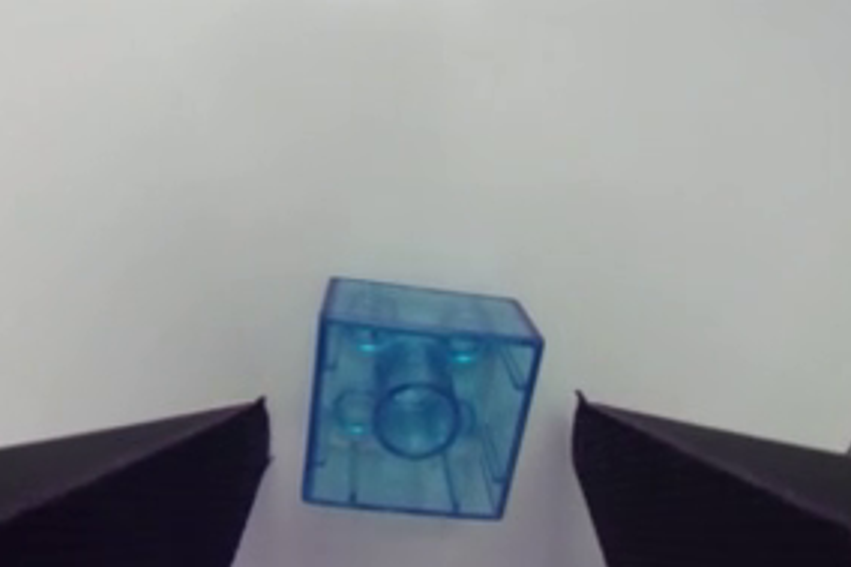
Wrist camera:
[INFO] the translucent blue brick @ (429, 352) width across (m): 0.034
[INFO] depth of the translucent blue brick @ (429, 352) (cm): 10.4
